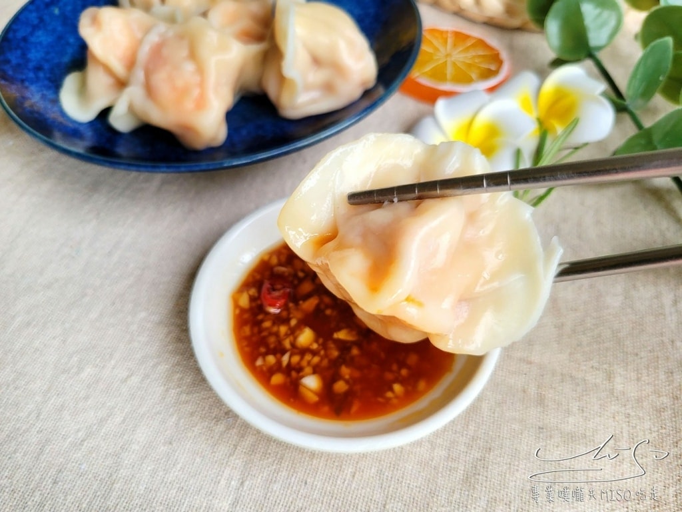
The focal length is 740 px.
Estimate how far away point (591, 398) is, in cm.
22.3
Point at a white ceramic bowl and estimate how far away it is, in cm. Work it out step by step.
Pixel: (274, 410)
Edges: (192, 293), (429, 432)
Apparent size = sqrt((429 - 192)^2 + (432 - 293)^2) = 275 px
Physical size: about 7.7 cm
Distance from the camera = focal length * physical size / apparent size = 740 * 7.7 / 275 = 20.7 cm
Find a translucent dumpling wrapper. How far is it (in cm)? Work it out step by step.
Pixel: (421, 247)
Edges: (300, 185), (543, 306)
Apparent size = sqrt((543 - 300)^2 + (306 - 185)^2) = 271 px
Physical size: about 7.2 cm
Distance from the camera = focal length * physical size / apparent size = 740 * 7.2 / 271 = 19.7 cm
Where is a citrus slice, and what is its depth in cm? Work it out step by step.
Pixel: (455, 65)
Edges: (400, 85), (507, 57)
Apparent size = sqrt((507 - 400)^2 + (85 - 57)^2) = 111 px
Physical size: about 4.9 cm
Distance from the camera = focal length * physical size / apparent size = 740 * 4.9 / 111 = 32.7 cm
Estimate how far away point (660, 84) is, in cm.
28.6
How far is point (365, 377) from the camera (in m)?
0.221
